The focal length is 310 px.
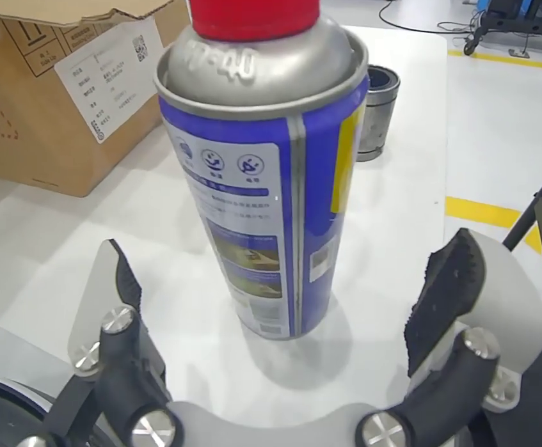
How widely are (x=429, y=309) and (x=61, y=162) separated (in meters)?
0.293

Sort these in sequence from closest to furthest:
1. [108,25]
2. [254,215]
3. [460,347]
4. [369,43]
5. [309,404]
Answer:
[460,347] → [254,215] → [309,404] → [108,25] → [369,43]

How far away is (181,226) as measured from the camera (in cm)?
25.7

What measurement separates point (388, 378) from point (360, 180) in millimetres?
165

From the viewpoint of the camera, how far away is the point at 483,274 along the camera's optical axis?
0.256 feet

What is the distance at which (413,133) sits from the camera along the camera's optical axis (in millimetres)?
312

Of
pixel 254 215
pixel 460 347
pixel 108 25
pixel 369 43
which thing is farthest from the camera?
pixel 369 43

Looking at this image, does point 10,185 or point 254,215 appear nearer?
point 254,215

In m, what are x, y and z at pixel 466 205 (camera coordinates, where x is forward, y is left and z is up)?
(1.061, -0.698, 0.064)

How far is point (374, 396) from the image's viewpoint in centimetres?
16.6

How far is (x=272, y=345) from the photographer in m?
0.190

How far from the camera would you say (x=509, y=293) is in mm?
74

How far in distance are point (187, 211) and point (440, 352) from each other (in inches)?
9.07

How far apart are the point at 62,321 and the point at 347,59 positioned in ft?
0.783

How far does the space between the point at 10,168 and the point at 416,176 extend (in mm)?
382

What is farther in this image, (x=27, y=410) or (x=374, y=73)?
(x=27, y=410)

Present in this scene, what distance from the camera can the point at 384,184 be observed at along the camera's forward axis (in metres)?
0.269

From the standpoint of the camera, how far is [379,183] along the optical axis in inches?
10.65

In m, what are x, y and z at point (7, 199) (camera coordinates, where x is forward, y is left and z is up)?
(0.296, 0.259, 0.024)

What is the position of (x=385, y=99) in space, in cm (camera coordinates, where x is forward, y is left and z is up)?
(24.3, -9.1, 10.1)

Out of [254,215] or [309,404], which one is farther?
[309,404]

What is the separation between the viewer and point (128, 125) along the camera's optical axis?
313 millimetres

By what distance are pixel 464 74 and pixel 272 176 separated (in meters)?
2.162
